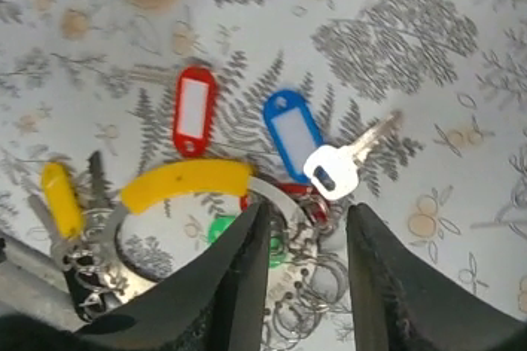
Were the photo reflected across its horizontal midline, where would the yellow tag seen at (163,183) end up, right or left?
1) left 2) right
1
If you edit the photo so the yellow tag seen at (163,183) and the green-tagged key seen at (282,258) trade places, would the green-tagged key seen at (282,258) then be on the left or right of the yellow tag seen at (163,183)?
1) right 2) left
2
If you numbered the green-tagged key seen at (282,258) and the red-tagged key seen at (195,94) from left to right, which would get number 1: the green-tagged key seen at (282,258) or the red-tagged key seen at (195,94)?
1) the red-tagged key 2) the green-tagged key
1
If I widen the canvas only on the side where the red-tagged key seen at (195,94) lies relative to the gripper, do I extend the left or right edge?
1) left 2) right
1
